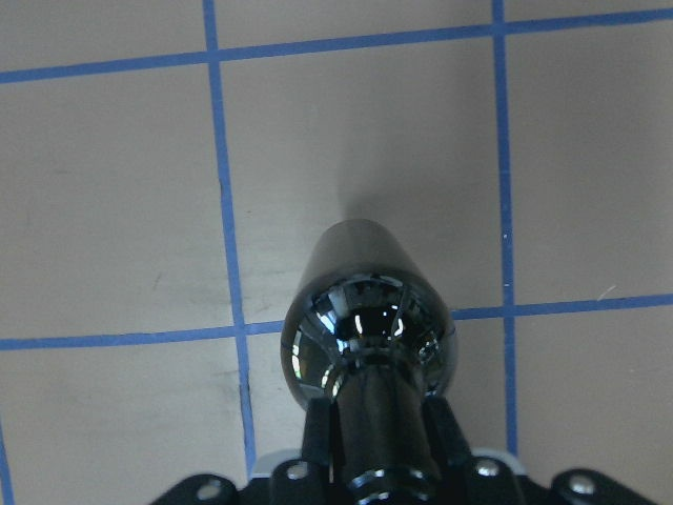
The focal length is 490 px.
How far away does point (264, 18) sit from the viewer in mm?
408

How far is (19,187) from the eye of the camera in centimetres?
43.2

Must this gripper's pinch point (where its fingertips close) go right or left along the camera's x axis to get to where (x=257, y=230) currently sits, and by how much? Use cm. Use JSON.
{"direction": "left", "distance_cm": 8.6}

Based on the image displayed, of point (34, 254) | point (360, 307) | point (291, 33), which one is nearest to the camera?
point (360, 307)

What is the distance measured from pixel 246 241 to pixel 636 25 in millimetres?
374

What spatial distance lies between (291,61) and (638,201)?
0.320 metres

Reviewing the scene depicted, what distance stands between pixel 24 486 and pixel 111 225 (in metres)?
0.272

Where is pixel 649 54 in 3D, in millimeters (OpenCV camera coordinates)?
(256, -164, 402)

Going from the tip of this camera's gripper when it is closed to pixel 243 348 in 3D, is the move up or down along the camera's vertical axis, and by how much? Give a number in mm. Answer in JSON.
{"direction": "down", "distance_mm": 30}

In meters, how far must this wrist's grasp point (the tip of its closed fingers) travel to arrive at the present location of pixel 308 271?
0.090

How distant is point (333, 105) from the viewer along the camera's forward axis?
1.361 ft

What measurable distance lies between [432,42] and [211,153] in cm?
20.9

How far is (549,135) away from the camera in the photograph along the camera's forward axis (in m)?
0.412

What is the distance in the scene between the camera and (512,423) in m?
0.443

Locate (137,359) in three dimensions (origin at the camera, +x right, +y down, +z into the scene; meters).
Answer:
(-0.187, 0.099, 0.447)

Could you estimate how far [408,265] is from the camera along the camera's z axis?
213mm

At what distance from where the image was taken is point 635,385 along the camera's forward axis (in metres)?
0.435

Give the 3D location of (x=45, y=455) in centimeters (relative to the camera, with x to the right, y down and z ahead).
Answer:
(-28.2, 19.4, 46.1)

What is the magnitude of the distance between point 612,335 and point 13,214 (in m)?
0.546

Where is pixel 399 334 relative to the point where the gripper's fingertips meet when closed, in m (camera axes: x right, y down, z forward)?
(0.009, -0.029, 0.013)

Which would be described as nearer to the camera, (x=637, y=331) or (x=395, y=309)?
(x=395, y=309)

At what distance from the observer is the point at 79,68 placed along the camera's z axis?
1.371 ft

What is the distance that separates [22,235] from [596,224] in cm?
50.8

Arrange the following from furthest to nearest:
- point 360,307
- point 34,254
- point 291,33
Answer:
point 34,254, point 291,33, point 360,307

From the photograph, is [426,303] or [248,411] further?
[248,411]

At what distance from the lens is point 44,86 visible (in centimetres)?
42.1
